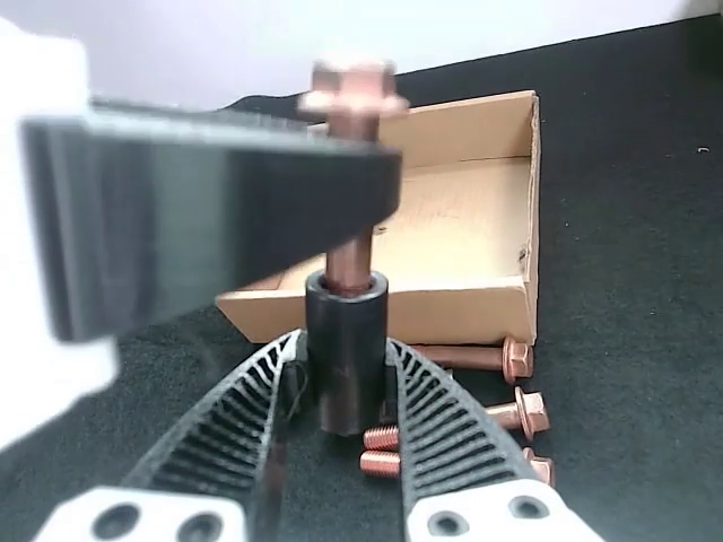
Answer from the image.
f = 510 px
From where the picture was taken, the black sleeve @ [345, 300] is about 10.7 centimetres away.
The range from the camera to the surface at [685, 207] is 26.3 centimetres.
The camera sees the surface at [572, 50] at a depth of 40.9 centimetres.
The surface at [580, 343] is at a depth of 23.2 centimetres.
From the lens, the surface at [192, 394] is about 29.8 centimetres away.
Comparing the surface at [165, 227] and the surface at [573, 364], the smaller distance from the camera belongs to the surface at [165, 227].
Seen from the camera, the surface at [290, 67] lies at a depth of 50.0 centimetres.
